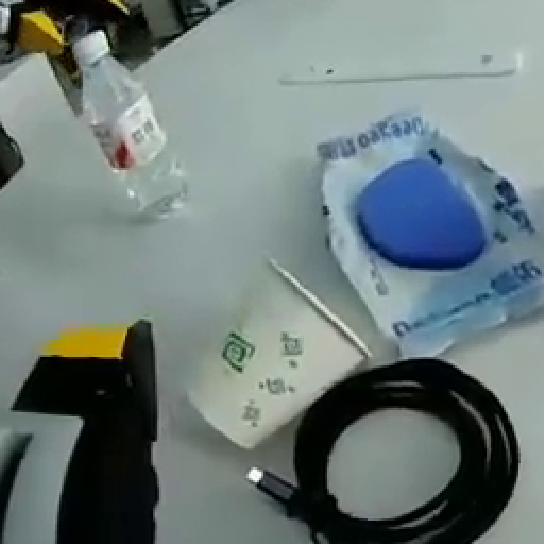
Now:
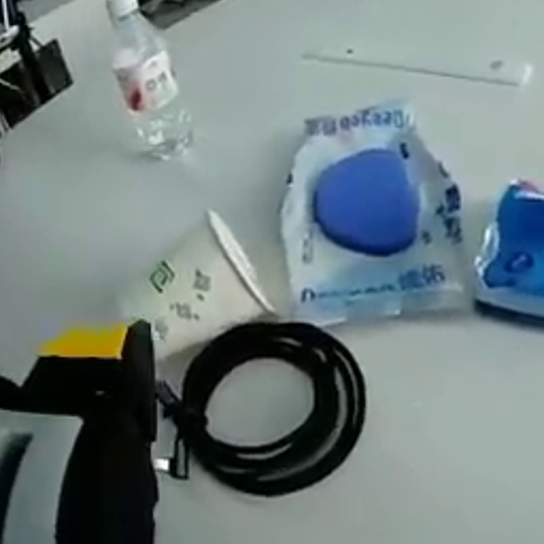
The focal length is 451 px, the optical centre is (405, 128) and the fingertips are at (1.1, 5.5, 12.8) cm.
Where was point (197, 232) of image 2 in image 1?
[266, 290]
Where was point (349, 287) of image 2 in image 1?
[444, 308]
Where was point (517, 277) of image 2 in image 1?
out of view
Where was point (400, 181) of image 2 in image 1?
[447, 187]
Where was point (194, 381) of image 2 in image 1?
[305, 459]
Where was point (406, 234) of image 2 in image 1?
[477, 239]
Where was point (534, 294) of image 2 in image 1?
out of view
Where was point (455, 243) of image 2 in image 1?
[532, 234]
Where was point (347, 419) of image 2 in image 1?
[497, 452]
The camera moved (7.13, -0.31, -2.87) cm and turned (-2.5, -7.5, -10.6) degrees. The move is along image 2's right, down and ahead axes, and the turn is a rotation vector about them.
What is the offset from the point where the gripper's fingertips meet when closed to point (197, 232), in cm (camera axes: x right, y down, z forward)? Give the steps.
In image 1: (266, 290)
Lens distortion: too large to triangulate
Depth by eye ≈ 24.4 cm
Right of the camera ≈ -12.5 cm
Down from the camera ≈ 6.3 cm
Offset = (right, down, depth) - fingertips = (-12.5, 6.3, 24.4) - (1.1, 5.5, 12.8) = (-13.6, 0.8, 11.6) cm
Between the fingers? no
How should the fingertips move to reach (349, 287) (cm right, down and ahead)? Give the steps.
In image 1: (444, 308)
Lens distortion: large, but it has little effect on this depth
Without the rotation = (444, 308) rotated by (2.5, 7.5, 10.6) degrees = (471, 298)
Disparity in x = 471 - 349 = 122 px
Pixels from centre = 471 - 405 = 66 px
Depth = (focal length × move right - pixels from centre × move ahead) / disparity = (451 × 7.13 - 66 × (-2.87)) / 122 = (3215.63 - (-189.42)) / 122 = 3405.05 / 122 = 27.9 cm
Right of the camera ≈ -3.7 cm
Down from the camera ≈ 10.4 cm
Offset = (right, down, depth) - fingertips = (-3.7, 10.4, 27.9) - (1.1, 5.5, 12.8) = (-4.8, 4.9, 15.1) cm
Between the fingers? no
